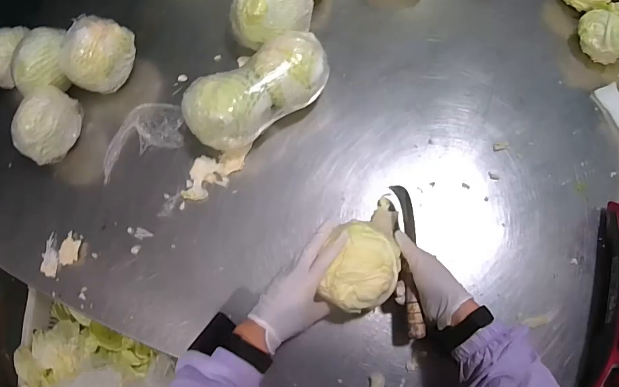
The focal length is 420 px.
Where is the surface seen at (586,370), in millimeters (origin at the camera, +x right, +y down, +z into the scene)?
(416, 280, 490)

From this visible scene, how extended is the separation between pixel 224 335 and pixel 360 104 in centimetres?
40.2

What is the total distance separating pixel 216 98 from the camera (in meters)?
0.536

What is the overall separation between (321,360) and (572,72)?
67.5 cm

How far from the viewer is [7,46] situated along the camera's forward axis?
62.7cm

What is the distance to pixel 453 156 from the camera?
1.987ft

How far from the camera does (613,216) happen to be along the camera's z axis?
52.5 cm

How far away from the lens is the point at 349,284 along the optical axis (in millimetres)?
476

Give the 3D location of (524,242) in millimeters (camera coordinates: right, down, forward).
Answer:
(324, 79, 566)

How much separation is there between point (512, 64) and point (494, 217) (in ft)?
0.956

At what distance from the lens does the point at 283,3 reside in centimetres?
57.9

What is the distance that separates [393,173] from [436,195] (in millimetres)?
72

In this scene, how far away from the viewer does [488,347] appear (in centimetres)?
40.2

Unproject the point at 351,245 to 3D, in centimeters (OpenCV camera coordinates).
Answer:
(5.0, 6.2, 49.0)

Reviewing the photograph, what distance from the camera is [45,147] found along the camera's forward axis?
58.8cm

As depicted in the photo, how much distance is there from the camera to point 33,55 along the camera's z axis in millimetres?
572
